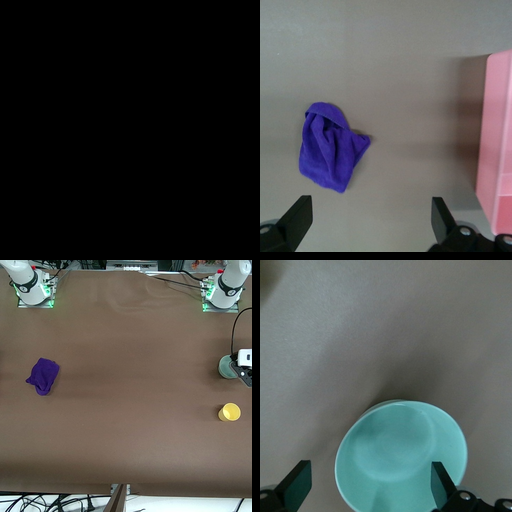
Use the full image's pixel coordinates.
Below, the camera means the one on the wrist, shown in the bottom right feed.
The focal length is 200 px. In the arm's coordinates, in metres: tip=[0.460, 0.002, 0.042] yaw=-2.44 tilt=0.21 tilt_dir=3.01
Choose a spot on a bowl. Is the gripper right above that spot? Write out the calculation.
Bowl: at (399, 449)
Spot straight below the gripper: (368, 437)
Gap right in the picture ≈ 0.033 m
Gap up in the picture ≈ -0.017 m
Picture right, in the arm's axes = (cos(yaw), sin(yaw)) = (cos(-2.44), sin(-2.44)) = (-0.764, -0.645)
Picture up, in the arm's axes = (-sin(yaw), cos(yaw)) = (0.645, -0.764)
Move = gap right · picture right + gap up · picture up = 0.033 · (-0.764, -0.645) + (-0.017) · (0.645, -0.764) = (-0.036, -0.008) m
Goal = tip + move = (0.460, 0.002) + (-0.036, -0.008) = (0.424, -0.006) m
Length of the move = √((-0.036)² + (-0.008)²) = 0.037 m
Lined up (within 0.02 m)? 0.037 ≥ 0.02, so no
